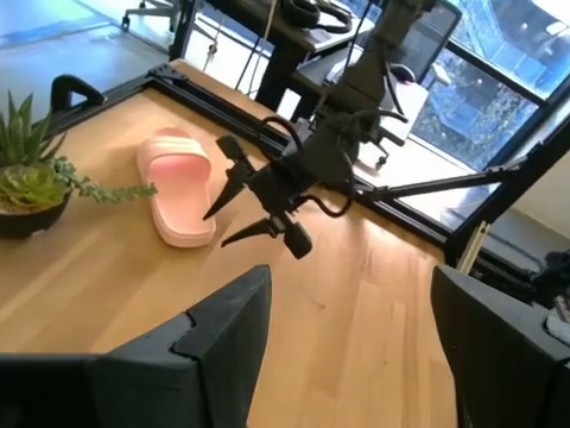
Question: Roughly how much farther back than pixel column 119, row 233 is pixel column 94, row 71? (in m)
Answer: Roughly 1.72 m.

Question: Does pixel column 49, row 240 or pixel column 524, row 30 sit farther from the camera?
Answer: Pixel column 524, row 30.

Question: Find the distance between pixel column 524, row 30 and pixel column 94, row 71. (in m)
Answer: Roughly 3.03 m.

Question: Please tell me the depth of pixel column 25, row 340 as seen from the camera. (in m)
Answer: Roughly 0.39 m.

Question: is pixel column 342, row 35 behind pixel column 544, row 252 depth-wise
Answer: No.

